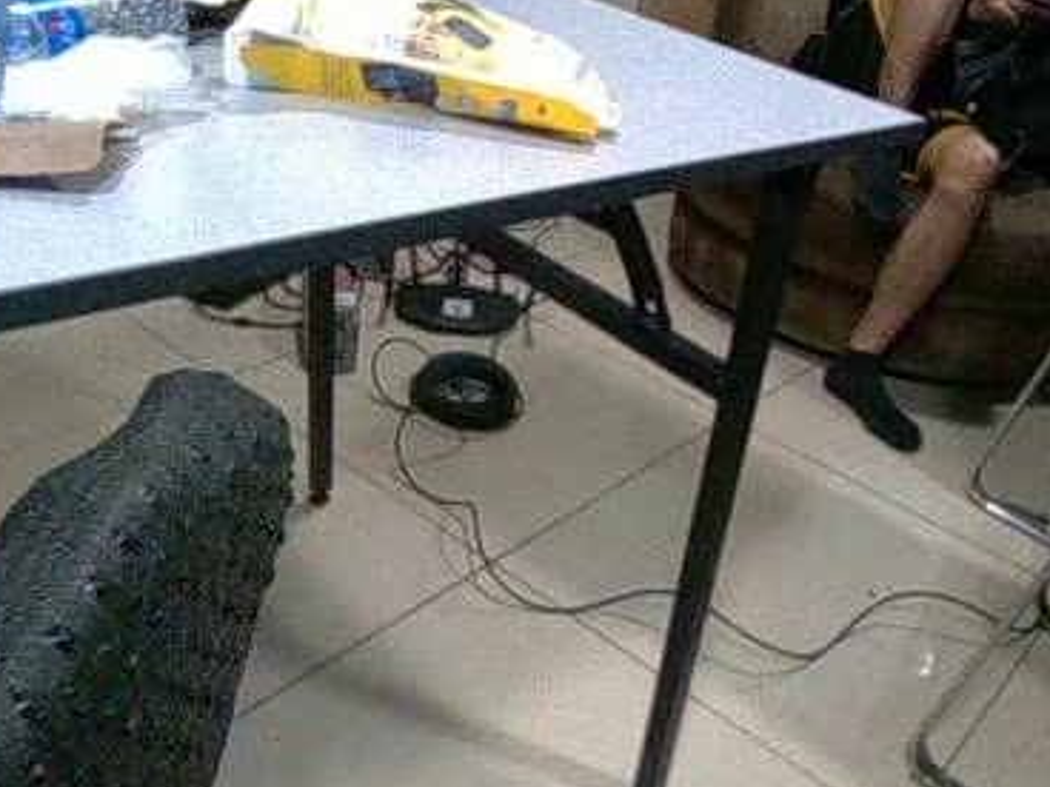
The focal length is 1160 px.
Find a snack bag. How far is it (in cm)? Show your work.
Pixel: (343, 27)
Edges: (244, 11), (585, 65)
Apparent span = sqrt((585 - 244)**2 + (65 - 11)**2) = 345 px
Real span ~ 19.0 cm
Distance = focal length * real span / apparent span = 1160 * 19.0 / 345 = 63.9 cm
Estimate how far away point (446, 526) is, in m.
1.422
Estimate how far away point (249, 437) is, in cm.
9.1
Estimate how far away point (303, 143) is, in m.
0.562
